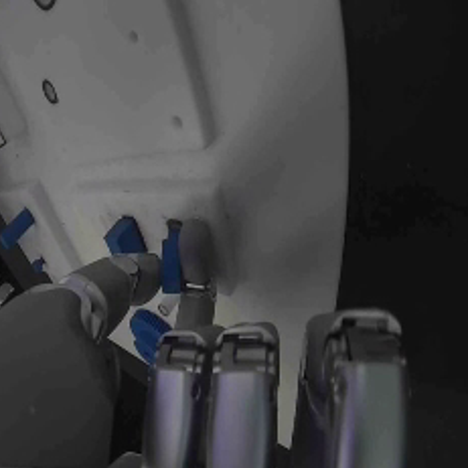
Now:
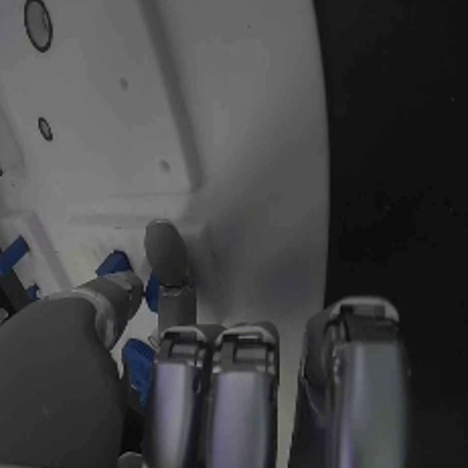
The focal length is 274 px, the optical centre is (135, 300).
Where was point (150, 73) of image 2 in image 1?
[161, 26]
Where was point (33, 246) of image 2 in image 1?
[38, 217]
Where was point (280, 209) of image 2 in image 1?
[298, 169]
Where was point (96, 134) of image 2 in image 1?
[103, 94]
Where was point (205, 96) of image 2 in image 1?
[219, 49]
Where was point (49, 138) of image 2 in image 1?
[54, 101]
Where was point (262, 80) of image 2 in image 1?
[280, 32]
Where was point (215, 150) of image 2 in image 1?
[230, 107]
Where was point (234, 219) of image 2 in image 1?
[248, 180]
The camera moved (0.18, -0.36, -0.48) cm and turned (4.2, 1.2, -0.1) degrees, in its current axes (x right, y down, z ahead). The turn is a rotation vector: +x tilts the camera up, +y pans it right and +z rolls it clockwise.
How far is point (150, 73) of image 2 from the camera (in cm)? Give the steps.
Match in image 1: (161, 26)
Lens distortion: too large to triangulate
Estimated depth ≈ 8.2 cm
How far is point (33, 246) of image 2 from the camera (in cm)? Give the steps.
Match in image 1: (38, 217)
Lens distortion: too large to triangulate
Estimated depth ≈ 25.1 cm
